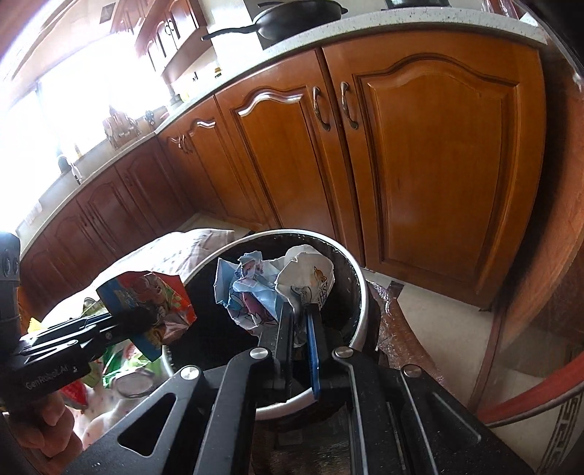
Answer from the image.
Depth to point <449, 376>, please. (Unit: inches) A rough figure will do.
About 17in.
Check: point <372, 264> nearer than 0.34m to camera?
No.
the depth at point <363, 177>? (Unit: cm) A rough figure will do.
About 52cm.
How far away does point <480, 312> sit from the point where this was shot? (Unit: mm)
About 509mm.
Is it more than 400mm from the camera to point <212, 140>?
Yes.
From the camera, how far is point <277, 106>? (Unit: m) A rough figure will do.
About 0.52m.
